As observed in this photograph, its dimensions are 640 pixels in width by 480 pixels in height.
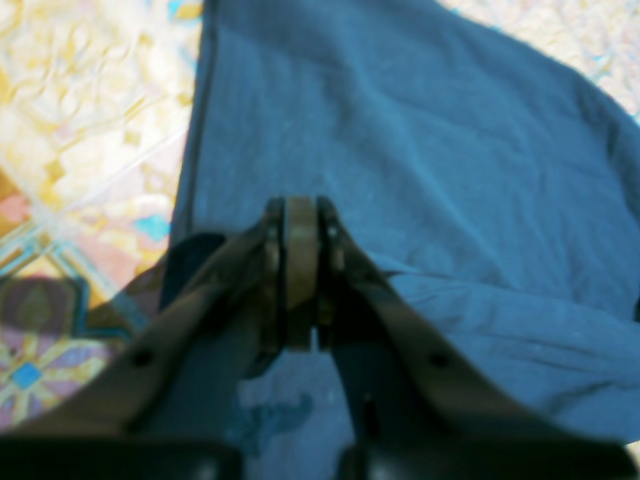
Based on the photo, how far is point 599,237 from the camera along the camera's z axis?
34.8 cm

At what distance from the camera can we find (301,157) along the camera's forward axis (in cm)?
20.4

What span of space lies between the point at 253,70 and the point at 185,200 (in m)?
0.081

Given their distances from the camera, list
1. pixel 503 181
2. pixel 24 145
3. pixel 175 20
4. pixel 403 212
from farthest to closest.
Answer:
pixel 503 181 > pixel 403 212 > pixel 175 20 > pixel 24 145

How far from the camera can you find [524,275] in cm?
28.2

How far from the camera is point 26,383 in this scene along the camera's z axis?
13.3cm

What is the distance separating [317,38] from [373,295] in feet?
0.614

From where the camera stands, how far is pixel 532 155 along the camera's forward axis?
0.310 m

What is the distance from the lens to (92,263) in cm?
14.9

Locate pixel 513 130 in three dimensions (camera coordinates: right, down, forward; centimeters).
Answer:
(15.5, -8.8, 30.1)

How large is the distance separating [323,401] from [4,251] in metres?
0.162

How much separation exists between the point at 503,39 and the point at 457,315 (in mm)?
227

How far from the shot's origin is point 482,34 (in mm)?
289

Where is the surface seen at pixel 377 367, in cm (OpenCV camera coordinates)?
(1.2, 2.6, 7.5)

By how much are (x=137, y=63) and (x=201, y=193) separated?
68mm

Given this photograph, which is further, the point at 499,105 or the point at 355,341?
the point at 499,105

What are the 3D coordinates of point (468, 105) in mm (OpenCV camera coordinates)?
(109, -99, 275)

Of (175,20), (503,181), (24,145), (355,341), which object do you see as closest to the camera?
(355,341)

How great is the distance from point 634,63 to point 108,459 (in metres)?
0.610

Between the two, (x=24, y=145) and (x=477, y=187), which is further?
(x=477, y=187)

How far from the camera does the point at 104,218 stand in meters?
0.154

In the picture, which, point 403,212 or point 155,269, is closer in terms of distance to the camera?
point 155,269

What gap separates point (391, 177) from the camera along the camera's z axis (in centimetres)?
23.3
